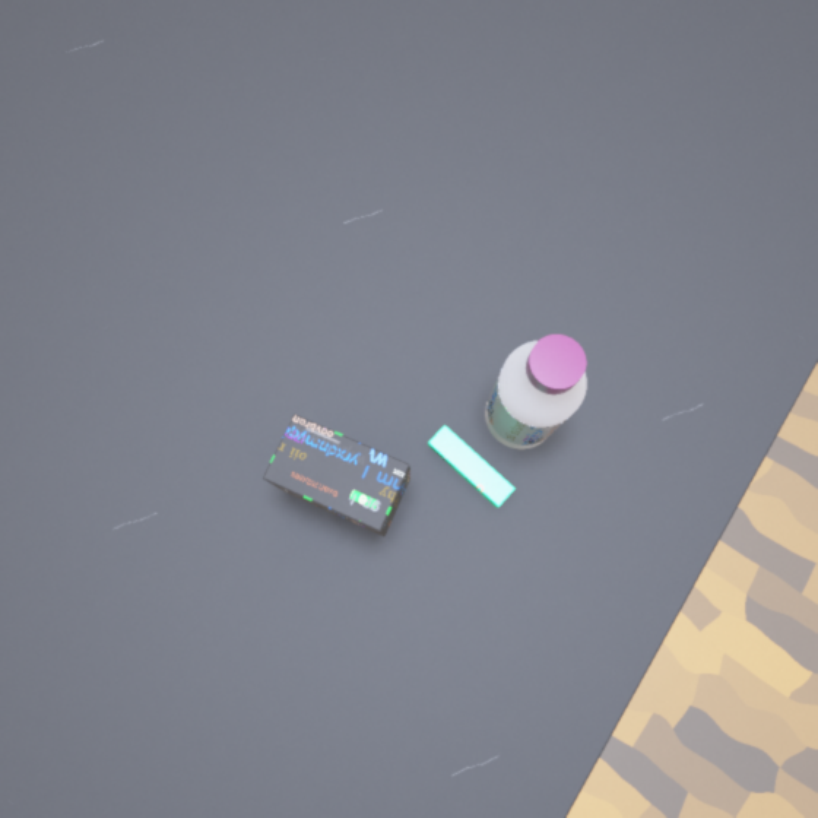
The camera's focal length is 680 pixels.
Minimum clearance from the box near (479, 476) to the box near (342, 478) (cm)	2.6
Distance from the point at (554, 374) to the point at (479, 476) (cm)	12.4
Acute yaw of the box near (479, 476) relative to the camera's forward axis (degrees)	46
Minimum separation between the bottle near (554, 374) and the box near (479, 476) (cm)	2.0
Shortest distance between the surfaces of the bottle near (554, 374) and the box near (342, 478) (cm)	6.6
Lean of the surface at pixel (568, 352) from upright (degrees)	90
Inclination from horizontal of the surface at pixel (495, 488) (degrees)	1
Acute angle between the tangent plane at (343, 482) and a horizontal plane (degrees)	0
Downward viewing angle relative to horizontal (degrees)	77
